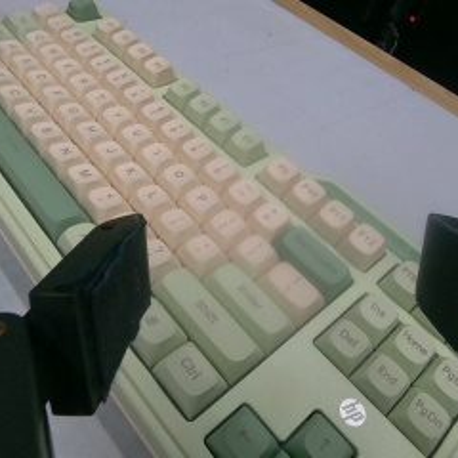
In this picture, how far from the camera is the Ctrl key at (187, 376)? Report lengths in cm. 14.4 centimetres.
How wide is the Ctrl key at (187, 376), so I know how far to open the claw? Report lengths in cm. 1.7 centimetres.
Range to the keyboard at (289, 361)? Report lengths in cm. 16.1 centimetres.
